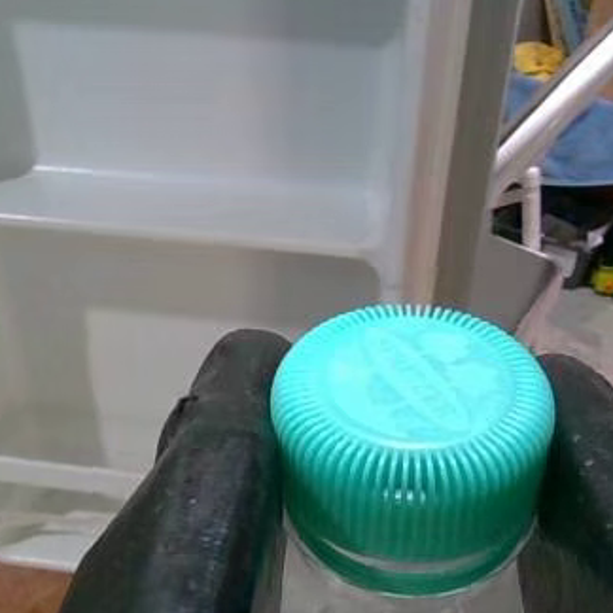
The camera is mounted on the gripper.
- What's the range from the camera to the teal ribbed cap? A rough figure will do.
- 0.08 m
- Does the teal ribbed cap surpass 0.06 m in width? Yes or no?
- no
